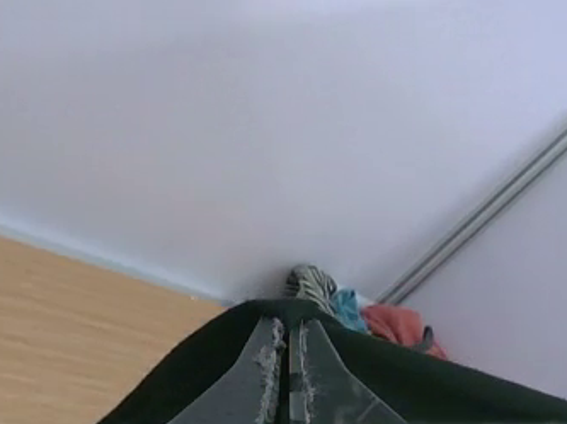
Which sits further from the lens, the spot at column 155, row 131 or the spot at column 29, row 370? The spot at column 155, row 131
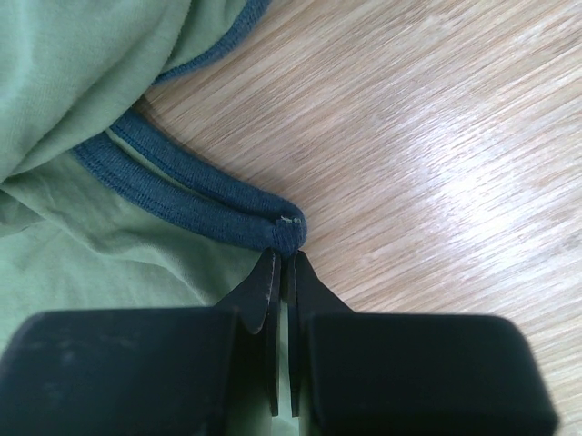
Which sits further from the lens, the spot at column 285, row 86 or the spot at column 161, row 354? The spot at column 285, row 86
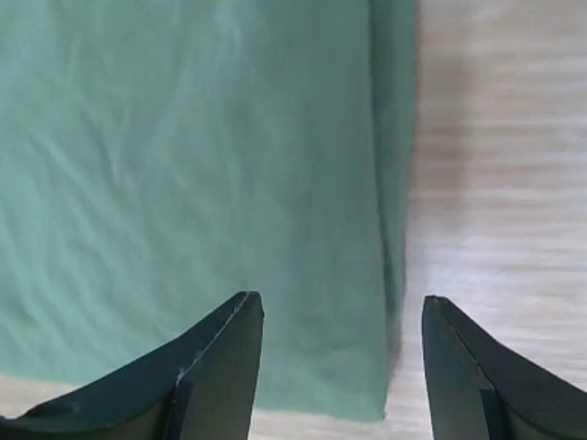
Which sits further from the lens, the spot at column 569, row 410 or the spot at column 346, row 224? The spot at column 346, row 224
